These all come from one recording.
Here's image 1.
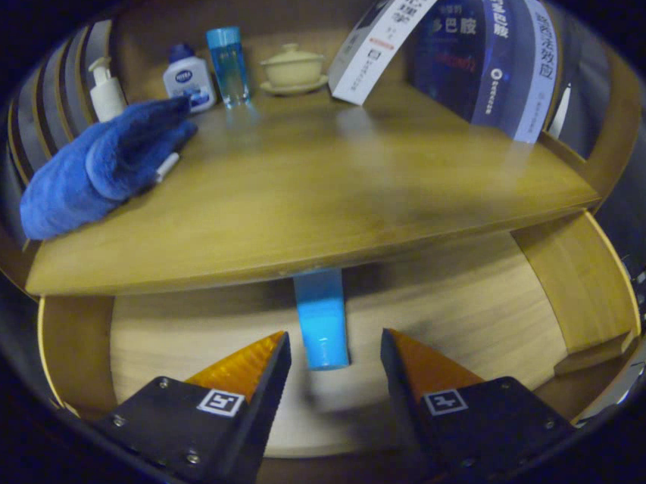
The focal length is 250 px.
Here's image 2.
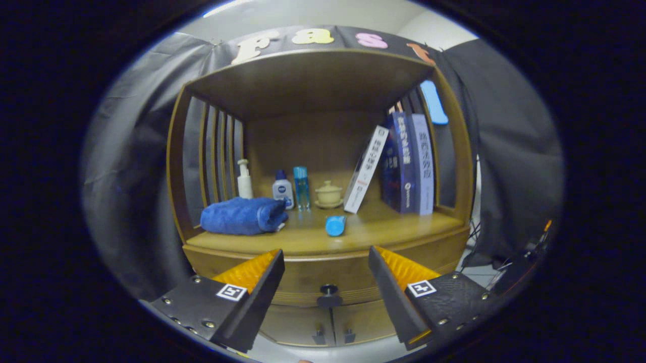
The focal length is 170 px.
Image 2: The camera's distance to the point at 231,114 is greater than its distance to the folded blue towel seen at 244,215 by 0.14 m.
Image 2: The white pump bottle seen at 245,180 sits 0.46 m from the camera.
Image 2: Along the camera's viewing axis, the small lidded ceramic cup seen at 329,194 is 0.47 m out.
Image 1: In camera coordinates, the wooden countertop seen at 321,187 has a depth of 0.13 m.
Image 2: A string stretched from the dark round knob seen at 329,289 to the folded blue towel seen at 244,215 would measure 0.21 m.
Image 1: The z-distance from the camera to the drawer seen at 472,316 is 0.18 m.
